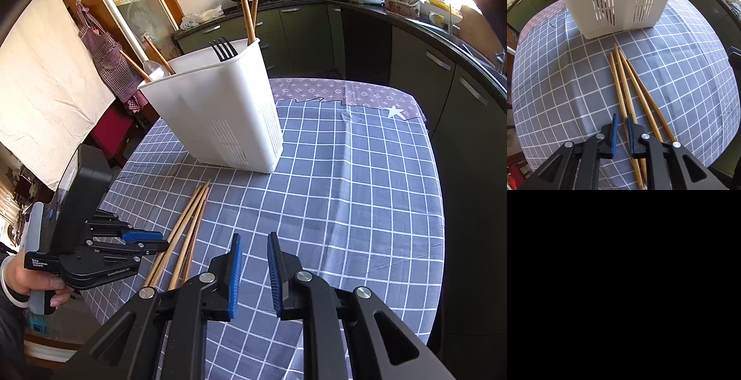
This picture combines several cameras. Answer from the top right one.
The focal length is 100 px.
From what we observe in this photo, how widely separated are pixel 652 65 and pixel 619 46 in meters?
0.059

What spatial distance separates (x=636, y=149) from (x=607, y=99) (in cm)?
8.2

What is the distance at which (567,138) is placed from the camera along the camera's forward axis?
0.420ft

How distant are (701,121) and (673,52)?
132 millimetres

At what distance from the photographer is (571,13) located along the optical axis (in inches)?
3.13

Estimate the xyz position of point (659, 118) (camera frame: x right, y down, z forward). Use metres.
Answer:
(0.051, 0.034, 0.135)

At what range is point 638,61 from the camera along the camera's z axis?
0.471ft

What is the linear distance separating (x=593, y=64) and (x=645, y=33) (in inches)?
4.07

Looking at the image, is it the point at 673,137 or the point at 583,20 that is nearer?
the point at 583,20

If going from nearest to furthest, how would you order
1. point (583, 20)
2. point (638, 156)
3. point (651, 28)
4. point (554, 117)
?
point (638, 156), point (583, 20), point (554, 117), point (651, 28)

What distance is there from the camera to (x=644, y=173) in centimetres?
12.4

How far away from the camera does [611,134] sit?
3.34 inches

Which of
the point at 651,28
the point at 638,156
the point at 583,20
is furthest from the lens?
the point at 651,28

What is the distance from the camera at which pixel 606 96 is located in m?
0.137

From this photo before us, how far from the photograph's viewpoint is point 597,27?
0.121m

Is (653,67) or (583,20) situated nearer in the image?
(583,20)

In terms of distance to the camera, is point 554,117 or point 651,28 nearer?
point 554,117

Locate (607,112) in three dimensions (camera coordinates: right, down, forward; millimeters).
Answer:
(-23, 24, 135)

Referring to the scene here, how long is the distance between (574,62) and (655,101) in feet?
0.453

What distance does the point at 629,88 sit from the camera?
13.9 centimetres

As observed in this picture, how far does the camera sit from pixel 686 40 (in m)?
0.153

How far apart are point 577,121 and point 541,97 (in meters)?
0.083

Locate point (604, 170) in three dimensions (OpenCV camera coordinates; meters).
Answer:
(-0.029, 0.119, 0.124)
